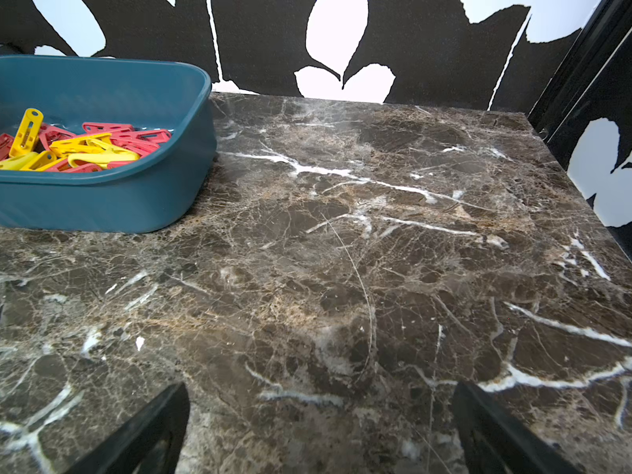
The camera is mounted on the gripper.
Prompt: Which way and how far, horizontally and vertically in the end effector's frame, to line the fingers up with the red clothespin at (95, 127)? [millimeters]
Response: 249 millimeters left, 64 millimeters up.

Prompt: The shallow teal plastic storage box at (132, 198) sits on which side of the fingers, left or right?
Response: Left.

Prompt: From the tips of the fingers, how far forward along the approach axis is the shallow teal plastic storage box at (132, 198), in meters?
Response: Approximately 0.117 meters.

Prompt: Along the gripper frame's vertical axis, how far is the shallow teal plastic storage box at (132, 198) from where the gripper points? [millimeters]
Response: 31 millimeters up.

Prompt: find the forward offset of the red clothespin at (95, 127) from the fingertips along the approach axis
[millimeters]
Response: Approximately 255 millimeters.

